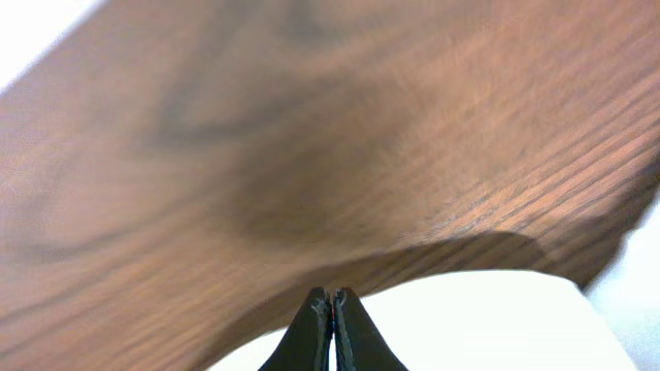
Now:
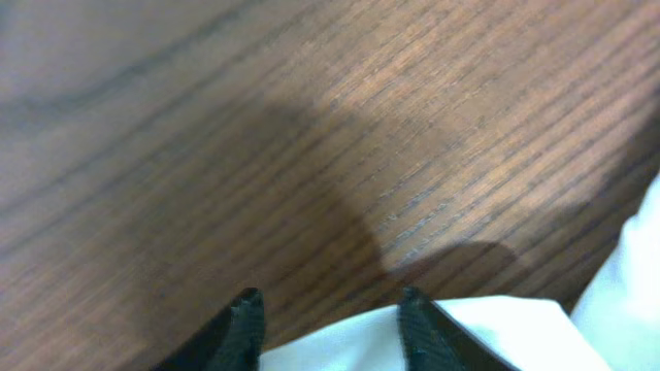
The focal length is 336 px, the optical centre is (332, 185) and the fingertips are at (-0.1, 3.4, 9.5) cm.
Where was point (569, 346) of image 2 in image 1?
[581, 316]
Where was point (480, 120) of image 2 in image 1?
[521, 152]
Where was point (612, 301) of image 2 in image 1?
[617, 288]
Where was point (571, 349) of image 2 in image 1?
[582, 319]
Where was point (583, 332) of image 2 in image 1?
[593, 308]
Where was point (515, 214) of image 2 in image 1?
[545, 222]
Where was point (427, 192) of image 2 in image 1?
[479, 201]
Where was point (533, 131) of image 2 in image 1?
[563, 161]
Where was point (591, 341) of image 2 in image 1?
[598, 315]
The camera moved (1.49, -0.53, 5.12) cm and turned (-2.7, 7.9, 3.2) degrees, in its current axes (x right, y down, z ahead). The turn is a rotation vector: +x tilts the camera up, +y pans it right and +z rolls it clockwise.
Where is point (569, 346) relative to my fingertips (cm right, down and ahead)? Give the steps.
In image 1: (581, 316)
Lens distortion: small
With the camera's turn undone = (581, 316) rotated by (2.7, -7.9, -3.2) degrees = (518, 276)
Disparity in y = 276 - 346 = -70 px
Pixels from centre = 276 - 185 = 91 px
Depth = (focal length × move down - pixels from centre × move ahead) / disparity = (336 × (-0.53) - 91 × 5.12) / (-70) = (-178.08 - 465.92) / (-70) = -644 / (-70) = 9.2 cm
Right of the camera = (x - centre x) × depth / focal length = (569 - 332) × 9.2 / 336 = 6.5 cm
Down from the camera = (y - centre y) × depth / focal length = (346 - 185) × 9.2 / 336 = 4.4 cm
From the fingertips = (right, down, depth) - fingertips = (6.5, 4.4, 9.2) - (-0.1, 3.4, 9.5) = (6.6, 1.0, -0.3) cm
Between the fingers? no
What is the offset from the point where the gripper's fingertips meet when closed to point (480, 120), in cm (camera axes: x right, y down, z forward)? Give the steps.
In image 1: (521, 152)
Lens distortion: small
With the camera's turn undone = (521, 152) rotated by (2.7, -7.9, -3.2) degrees = (463, 130)
Disparity in x = 463 - 480 = -17 px
Pixels from centre = 463 - 332 = 131 px
Depth = (focal length × move right - pixels from centre × move ahead) / disparity = (336 × 1.49 - 131 × 5.12) / (-17) = (500.64 - 670.72) / (-17) = -170.08 / (-17) = 10.0 cm
Right of the camera = (x - centre x) × depth / focal length = (480 - 332) × 10.0 / 336 = 4.4 cm
Down from the camera = (y - centre y) × depth / focal length = (120 - 185) × 10.0 / 336 = -1.9 cm
From the fingertips = (right, down, depth) - fingertips = (4.4, -1.9, 10.0) - (-0.1, 3.4, 9.5) = (4.5, -5.3, 0.5) cm
Between the fingers? no
